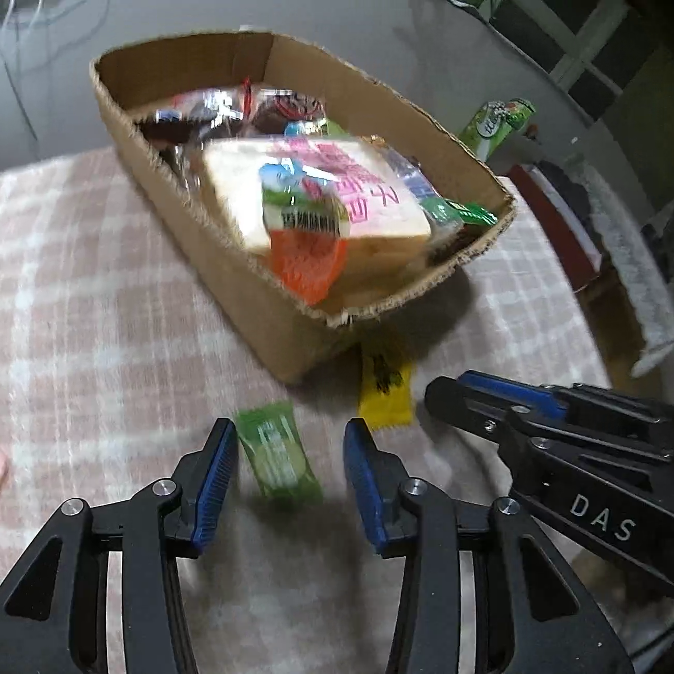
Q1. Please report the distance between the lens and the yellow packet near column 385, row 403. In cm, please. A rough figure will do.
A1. 14

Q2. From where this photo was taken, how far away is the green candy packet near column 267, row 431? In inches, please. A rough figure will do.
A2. 5

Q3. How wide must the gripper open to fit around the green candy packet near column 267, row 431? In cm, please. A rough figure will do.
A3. 2

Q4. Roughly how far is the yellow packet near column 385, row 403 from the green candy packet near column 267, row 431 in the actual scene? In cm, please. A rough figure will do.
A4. 6

